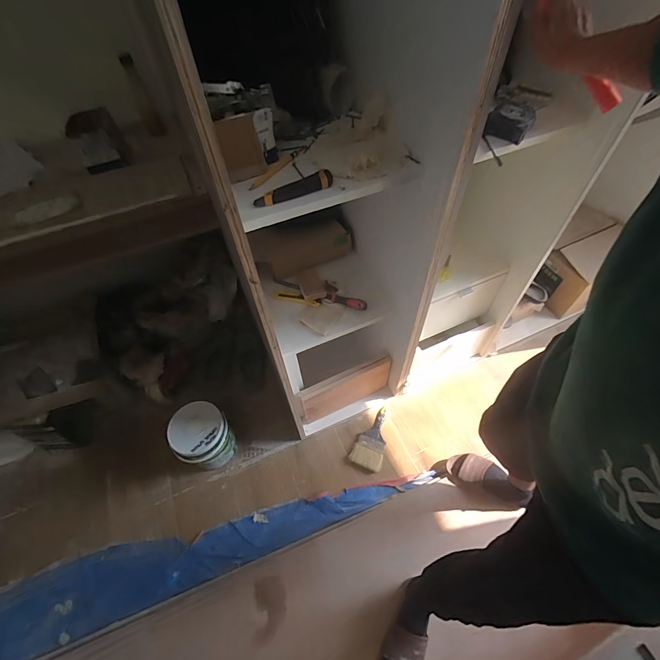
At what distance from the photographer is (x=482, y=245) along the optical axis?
3.008 feet

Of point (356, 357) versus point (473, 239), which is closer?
point (473, 239)

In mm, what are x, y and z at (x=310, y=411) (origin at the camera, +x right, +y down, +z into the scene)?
(-67, 283, 1204)

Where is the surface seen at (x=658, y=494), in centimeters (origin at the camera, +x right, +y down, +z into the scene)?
(26.7, 13.4, 28.2)

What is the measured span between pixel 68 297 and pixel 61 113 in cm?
60.0

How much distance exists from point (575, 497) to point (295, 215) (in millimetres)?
579

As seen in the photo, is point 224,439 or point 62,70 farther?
point 224,439

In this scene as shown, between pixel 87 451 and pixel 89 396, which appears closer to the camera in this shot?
pixel 89 396

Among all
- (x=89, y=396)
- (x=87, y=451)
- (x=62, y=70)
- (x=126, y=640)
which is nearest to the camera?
(x=62, y=70)

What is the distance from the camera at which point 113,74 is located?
2.729 ft

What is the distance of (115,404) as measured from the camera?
122.1cm

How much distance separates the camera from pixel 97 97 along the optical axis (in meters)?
0.895

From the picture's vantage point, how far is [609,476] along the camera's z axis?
343 mm

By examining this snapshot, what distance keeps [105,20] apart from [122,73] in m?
0.205

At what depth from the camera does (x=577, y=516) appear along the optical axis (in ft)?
1.384

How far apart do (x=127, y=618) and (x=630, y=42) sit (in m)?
1.604

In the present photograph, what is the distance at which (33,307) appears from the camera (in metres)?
1.196

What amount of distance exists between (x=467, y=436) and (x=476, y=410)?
116mm

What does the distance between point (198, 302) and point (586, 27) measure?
1.227 meters

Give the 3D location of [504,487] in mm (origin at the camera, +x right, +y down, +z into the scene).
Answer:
(547, 495, 1087)

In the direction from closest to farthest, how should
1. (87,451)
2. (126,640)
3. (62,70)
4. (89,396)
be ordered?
1. (62,70)
2. (126,640)
3. (89,396)
4. (87,451)

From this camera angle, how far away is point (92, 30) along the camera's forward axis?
686mm

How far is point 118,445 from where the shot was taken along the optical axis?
130.9cm
